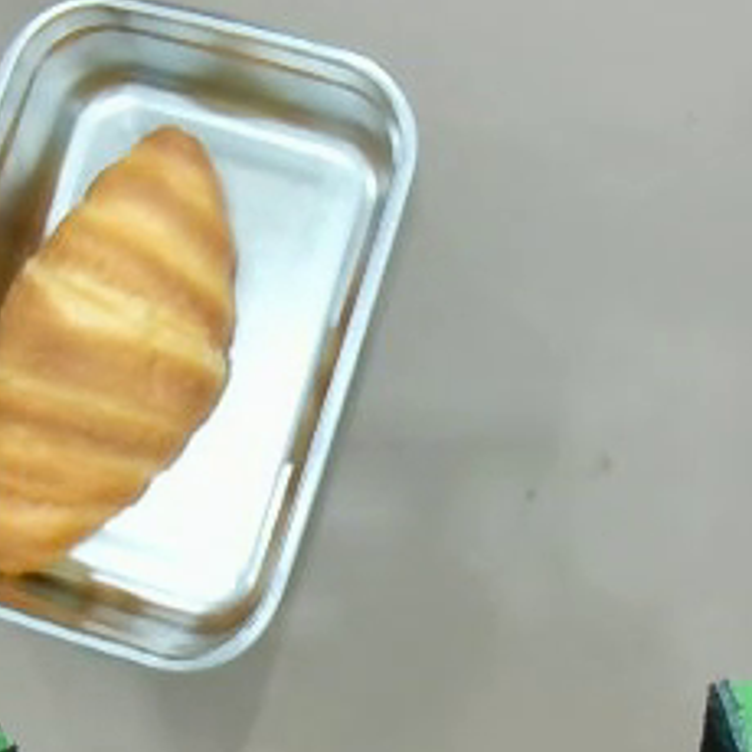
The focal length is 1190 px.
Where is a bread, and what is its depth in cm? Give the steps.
Location: (112, 335)
Edge pixels: (15, 286), (191, 433)
Span in the image = sqrt((191 - 15)^2 + (433 - 286)^2) = 229 px
Physical span: about 6.8 cm
Distance from the camera = focal length * physical span / span in the image = 1190 * 6.8 / 229 = 35.3 cm
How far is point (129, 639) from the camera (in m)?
0.36
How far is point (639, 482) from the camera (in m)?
0.38
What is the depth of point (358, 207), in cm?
38.2
